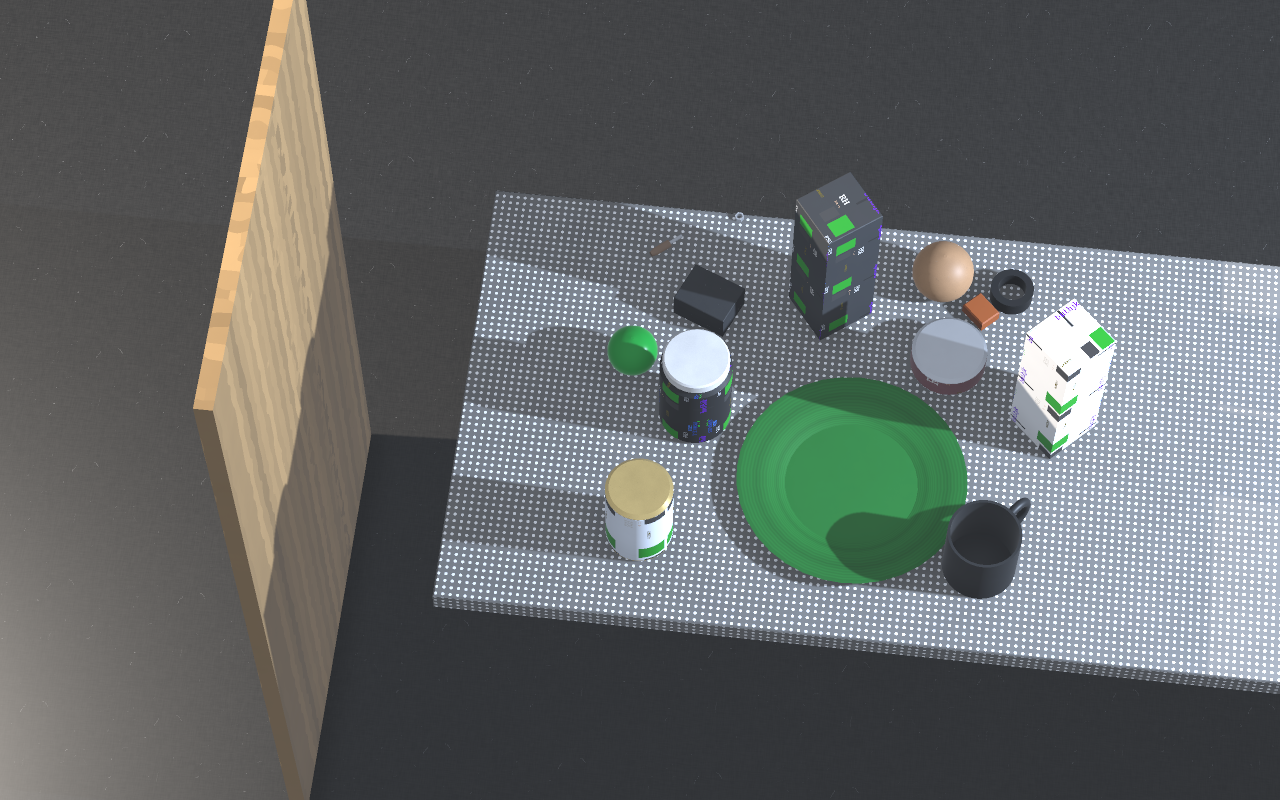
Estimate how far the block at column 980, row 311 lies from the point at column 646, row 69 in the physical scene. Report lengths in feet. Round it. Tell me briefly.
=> Roughly 4 feet in a straight line.
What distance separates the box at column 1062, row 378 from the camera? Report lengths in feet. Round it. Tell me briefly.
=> About 12 feet from the camera.
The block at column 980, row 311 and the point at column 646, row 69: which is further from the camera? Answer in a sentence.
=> The point at column 646, row 69 is deeper.
